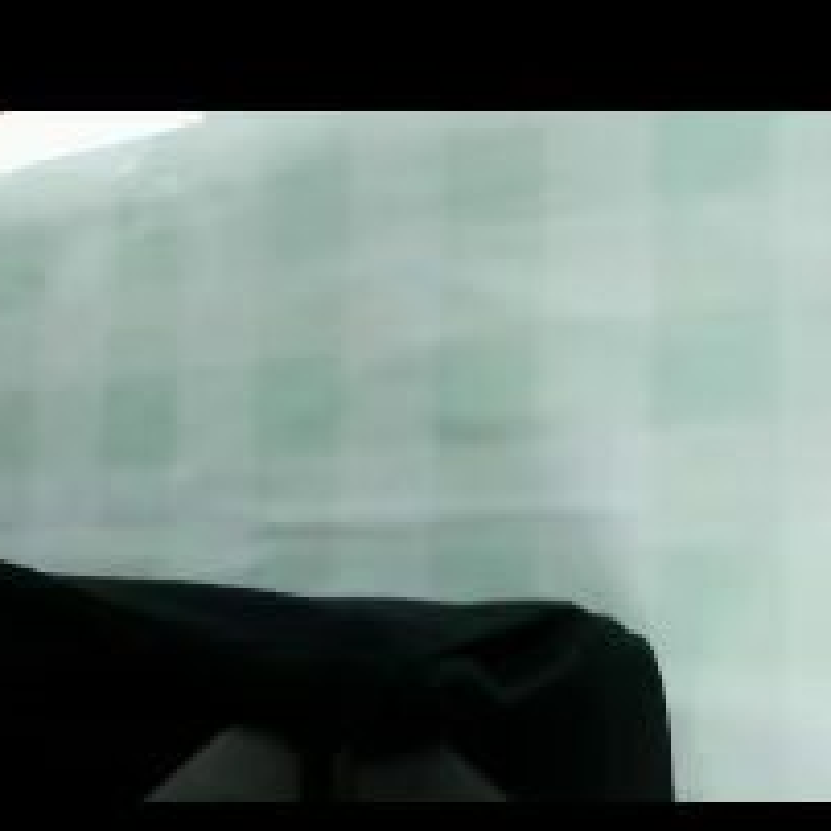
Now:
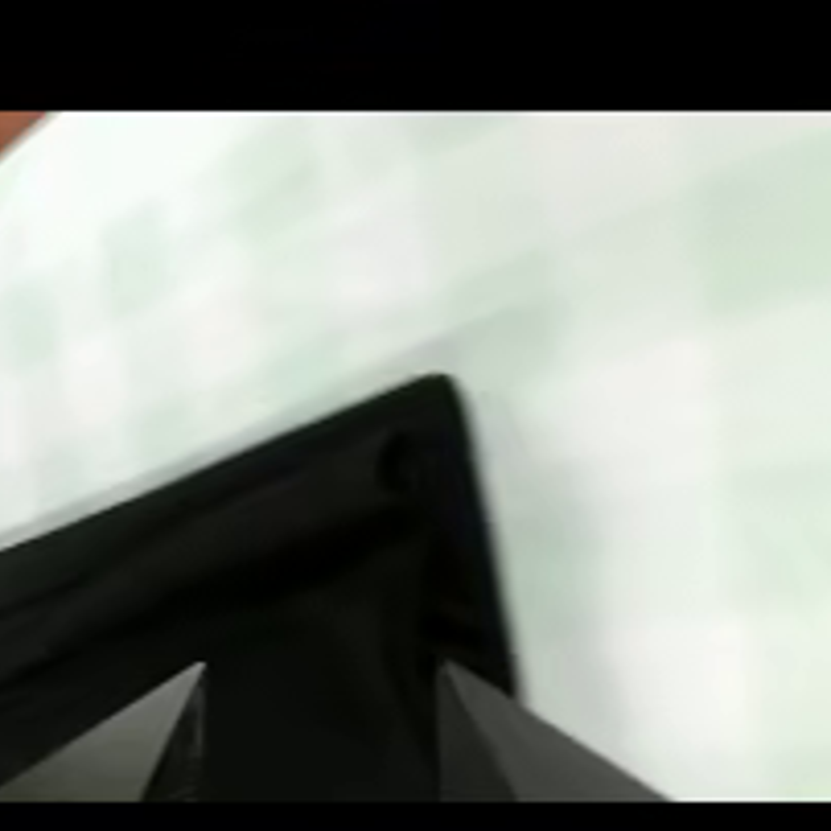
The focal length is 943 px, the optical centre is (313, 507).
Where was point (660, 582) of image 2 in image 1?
[830, 627]
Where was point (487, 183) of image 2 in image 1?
[738, 243]
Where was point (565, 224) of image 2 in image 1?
[810, 296]
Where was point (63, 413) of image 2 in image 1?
[169, 355]
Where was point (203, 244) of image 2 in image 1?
[401, 228]
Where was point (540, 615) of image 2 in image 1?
[695, 640]
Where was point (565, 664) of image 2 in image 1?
[711, 690]
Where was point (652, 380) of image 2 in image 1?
out of view
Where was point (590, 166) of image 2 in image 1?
out of view
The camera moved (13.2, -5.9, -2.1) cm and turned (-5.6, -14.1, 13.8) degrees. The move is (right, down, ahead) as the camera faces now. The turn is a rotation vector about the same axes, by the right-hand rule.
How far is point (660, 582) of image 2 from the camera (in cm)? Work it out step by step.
Same point in image 1: (830, 627)
Lens distortion: small
With the camera's turn undone = (830, 627) rotated by (5.6, 14.1, -13.8) degrees = (1190, 366)
Shift in x = 1190 − 660 = 530 px
Pixels from centre = 1190 − 313 = 877 px
Depth = (focal length × move right − pixels from centre × move ahead) / shift = (943 × 13.2 − 877 × (-2.1)) / 530 = (12447.6 − (-1841.7)) / 530 = 14289.3 / 530 = 27.0 cm
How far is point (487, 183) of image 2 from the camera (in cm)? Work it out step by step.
Same point in image 1: (738, 243)
Lens distortion: small
With the camera's turn undone = (738, 243) rotated by (5.6, 14.1, -13.8) degrees = (974, -55)
Shift in x = 974 − 487 = 487 px
Pixels from centre = 974 − 313 = 661 px
Depth = (focal length × move right − pixels from centre × move ahead) / shift = (943 × 13.2 − 661 × (-2.1)) / 487 = (12447.6 − (-1388.1)) / 487 = 13835.7 / 487 = 28.4 cm
